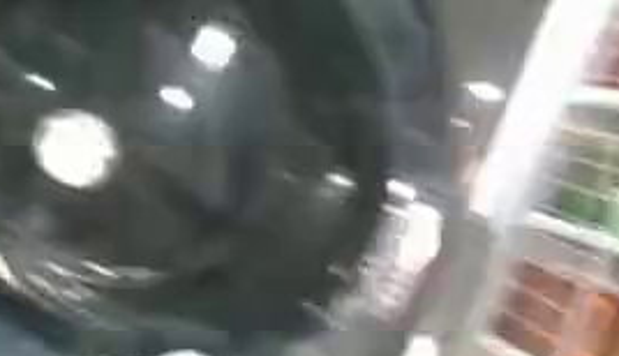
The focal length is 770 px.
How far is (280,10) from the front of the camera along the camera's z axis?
0.76 metres

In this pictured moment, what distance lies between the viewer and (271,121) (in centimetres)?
81.0

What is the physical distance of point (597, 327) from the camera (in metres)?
1.75

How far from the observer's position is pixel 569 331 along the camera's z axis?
171.5 centimetres

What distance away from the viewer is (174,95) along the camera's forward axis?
2.486 feet

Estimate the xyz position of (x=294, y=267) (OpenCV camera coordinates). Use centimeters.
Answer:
(-1.5, 9.7, 82.3)

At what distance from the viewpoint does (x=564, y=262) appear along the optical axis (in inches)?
70.87

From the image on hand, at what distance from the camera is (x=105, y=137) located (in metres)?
0.74

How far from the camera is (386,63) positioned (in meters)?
0.78

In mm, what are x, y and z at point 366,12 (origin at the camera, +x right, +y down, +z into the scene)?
(56, -158, 759)

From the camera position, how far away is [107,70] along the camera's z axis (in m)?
0.74
